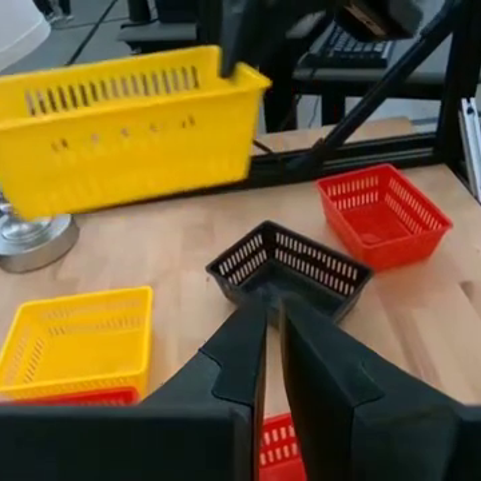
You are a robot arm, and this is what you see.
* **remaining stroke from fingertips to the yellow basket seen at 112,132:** 11.3 centimeters
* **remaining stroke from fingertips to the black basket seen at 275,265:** 41.7 centimeters
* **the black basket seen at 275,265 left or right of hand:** right
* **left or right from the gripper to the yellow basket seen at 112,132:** left
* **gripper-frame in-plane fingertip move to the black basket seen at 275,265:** 4.6 centimeters to the right / 15.9 centimeters down
